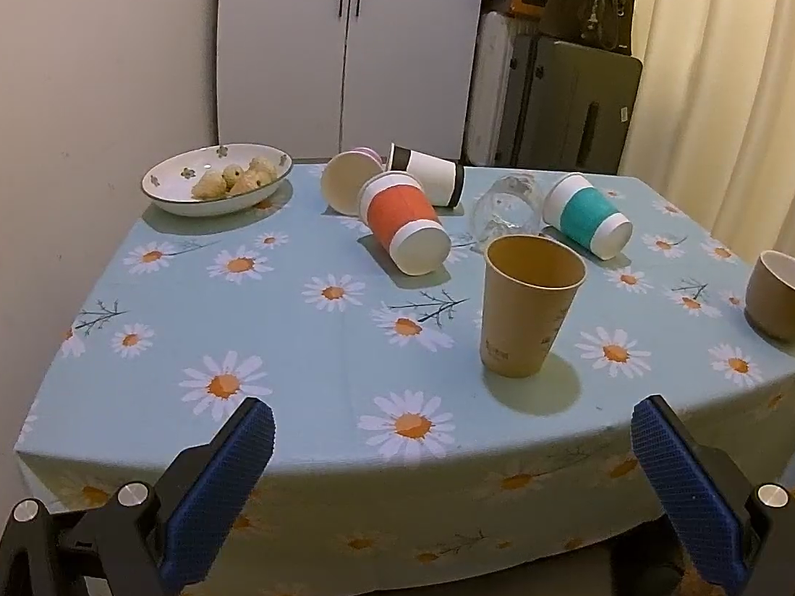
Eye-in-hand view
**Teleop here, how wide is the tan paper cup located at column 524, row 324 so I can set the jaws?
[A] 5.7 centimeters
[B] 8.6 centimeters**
A

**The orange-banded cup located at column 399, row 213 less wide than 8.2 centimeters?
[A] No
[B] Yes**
B

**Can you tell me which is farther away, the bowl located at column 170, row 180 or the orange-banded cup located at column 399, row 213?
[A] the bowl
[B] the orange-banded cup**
A

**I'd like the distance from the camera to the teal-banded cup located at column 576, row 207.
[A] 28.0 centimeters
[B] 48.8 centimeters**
B

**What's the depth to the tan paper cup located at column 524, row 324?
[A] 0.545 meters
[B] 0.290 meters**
B

